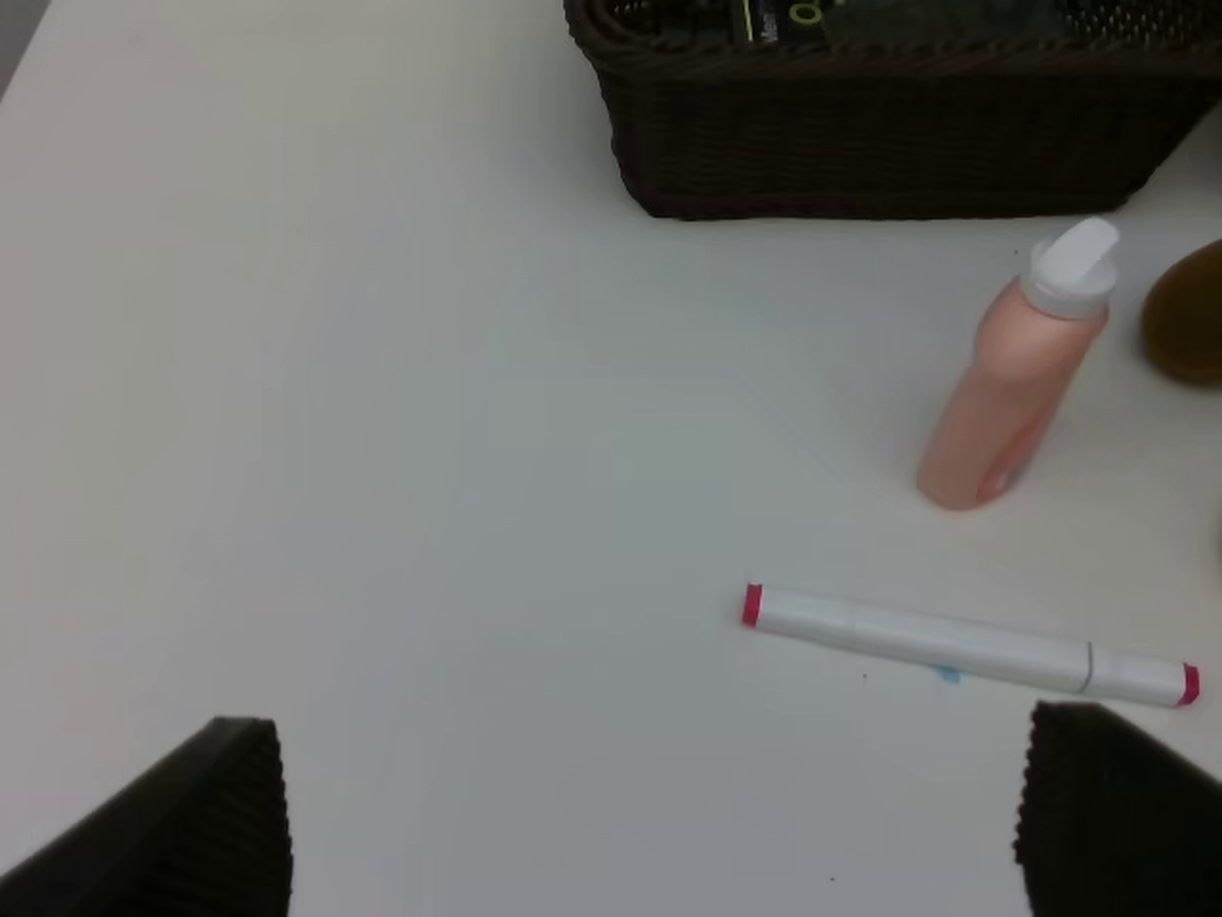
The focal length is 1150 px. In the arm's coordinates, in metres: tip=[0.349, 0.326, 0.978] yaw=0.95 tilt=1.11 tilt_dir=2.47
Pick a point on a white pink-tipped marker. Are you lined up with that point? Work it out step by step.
White pink-tipped marker: pixel (965, 648)
Spot straight below the gripper: below the picture
Error right in the picture ~ 0.142 m
Error up in the picture ~ 0.161 m
Picture right, in the arm's axes = (cos(yaw), sin(yaw)) = (cos(0.95), sin(0.95)) = (0.582, 0.813)
Picture up, in the arm's axes = (-sin(yaw), cos(yaw)) = (-0.813, 0.582)
Move = error right * picture right + error up * picture up = 0.142 * (0.582, 0.813) + 0.161 * (-0.813, 0.582) = (-0.048, 0.209) m
Goal = tip + move = (0.349, 0.326) + (-0.048, 0.209) = (0.301, 0.535) m
Length of the move = sqrt((-0.048)**2 + 0.209**2) = 0.214 m
Lined up (within 0.02 m)? 0.214 >= 0.02, so no
